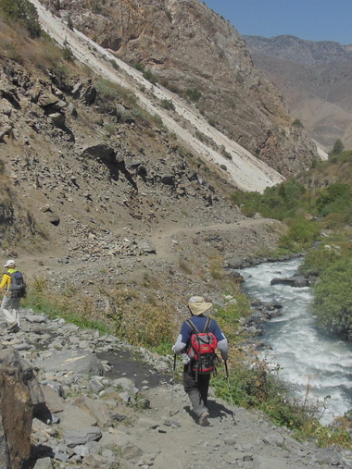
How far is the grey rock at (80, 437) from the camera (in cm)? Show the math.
Opposite edges: (63, 439), (102, 433)
True span ≈ 37.8 cm
Span in pixels = √((102 - 63)² + (439 - 433)²) = 39 px
Focal length ≈ 460 px
Distance from the camera = focal length × true span / span in pixels = 460 × 37.8 / 39 = 445.8 cm
